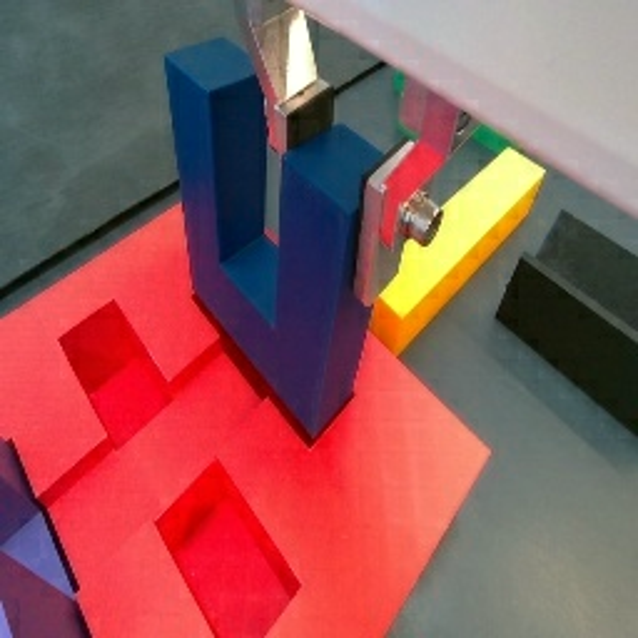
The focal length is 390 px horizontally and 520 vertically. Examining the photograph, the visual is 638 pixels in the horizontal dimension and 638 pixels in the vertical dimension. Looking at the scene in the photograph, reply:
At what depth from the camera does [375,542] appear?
169 mm

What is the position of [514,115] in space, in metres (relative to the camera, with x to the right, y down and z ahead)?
(0.033, -0.025, 0.063)

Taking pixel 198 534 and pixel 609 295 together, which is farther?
pixel 609 295

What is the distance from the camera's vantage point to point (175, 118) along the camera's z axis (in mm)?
179

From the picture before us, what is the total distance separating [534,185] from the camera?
337 millimetres

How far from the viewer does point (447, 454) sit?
19.0cm

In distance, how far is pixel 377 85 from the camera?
0.489m

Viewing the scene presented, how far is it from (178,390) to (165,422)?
16 mm

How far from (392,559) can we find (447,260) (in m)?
0.172

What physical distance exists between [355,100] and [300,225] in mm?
375

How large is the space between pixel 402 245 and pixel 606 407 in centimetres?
21.8

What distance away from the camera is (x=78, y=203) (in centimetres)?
32.5

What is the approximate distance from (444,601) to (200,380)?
0.525 feet

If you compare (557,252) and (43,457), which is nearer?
(43,457)

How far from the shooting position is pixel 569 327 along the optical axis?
26.2cm

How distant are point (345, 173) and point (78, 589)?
175mm

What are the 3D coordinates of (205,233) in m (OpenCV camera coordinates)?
(-0.054, -0.034, 0.200)

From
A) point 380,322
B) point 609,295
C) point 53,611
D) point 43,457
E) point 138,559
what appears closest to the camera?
point 53,611

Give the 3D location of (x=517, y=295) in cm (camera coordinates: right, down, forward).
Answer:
(15.0, -1.4, 28.2)

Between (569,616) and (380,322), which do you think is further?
(380,322)

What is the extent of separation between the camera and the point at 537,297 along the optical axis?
10.69 inches

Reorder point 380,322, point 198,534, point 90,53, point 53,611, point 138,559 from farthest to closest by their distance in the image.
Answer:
point 90,53
point 380,322
point 198,534
point 138,559
point 53,611

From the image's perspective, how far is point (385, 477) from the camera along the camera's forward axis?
0.603 feet
